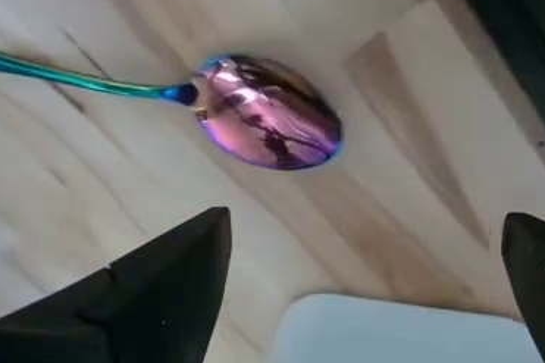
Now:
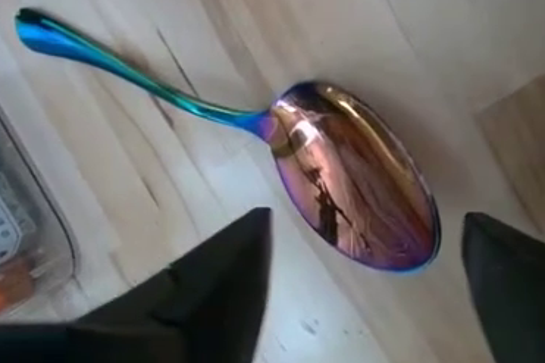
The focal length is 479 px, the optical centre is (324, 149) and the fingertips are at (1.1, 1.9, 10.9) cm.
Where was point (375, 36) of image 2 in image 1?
[268, 16]
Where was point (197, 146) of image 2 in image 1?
[114, 123]
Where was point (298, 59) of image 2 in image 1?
[209, 40]
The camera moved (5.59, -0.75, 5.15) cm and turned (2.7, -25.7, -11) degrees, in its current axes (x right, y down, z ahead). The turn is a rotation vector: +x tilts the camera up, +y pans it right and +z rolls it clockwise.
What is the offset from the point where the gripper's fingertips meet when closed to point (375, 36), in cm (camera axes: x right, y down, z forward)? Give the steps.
Match in image 1: (268, 16)
Lens distortion: small
Corrected for the turn = (268, 16) rotated by (-2.7, 25.7, 11) degrees = (514, 46)
Shift in x = 514 − 375 = 139 px
Pixels from centre = 514 − 324 = 190 px
Depth = (focal length × move right − pixels from centre × move ahead) / shift = (479 × 5.59 − 190 × 5.15) / 139 = (2677.61 − 978.5) / 139 = 1699.11 / 139 = 12.2 cm
Right of the camera = (x − centre x) × depth / focal length = (375 − 324) × 12.2 / 479 = 1.3 cm
Down from the camera = (y − centre y) × depth / focal length = (36 − 149) × 12.2 / 479 = -2.9 cm
From the fingertips = (right, down, depth) − fingertips = (1.3, -2.9, 12.2) − (1.1, 1.9, 10.9) = (0.2, -4.8, 1.3) cm
Would closing now pinch that exact spot? no
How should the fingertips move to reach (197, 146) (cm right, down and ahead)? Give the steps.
Match in image 1: (114, 123)
Lens distortion: small
Corrected for the turn = (114, 123) rotated by (-2.7, 25.7, 11) degrees = (346, 131)
Shift in x = 346 − 197 = 149 px
Pixels from centre = 346 − 324 = 22 px
Depth = (focal length × move right − pixels from centre × move ahead) / shift = (479 × 5.59 − 22 × 5.15) / 149 = (2677.61 − 113.3) / 149 = 2564.31 / 149 = 17.2 cm
Right of the camera = (x − centre x) × depth / focal length = (197 − 324) × 17.2 / 479 = -4.6 cm
Down from the camera = (y − centre y) × depth / focal length = (146 − 149) × 17.2 / 479 = -0.1 cm
From the fingertips = (right, down, depth) − fingertips = (-4.6, -0.1, 17.2) − (1.1, 1.9, 10.9) = (-5.7, -2.0, 6.3) cm
Would closing now pinch that exact spot? no
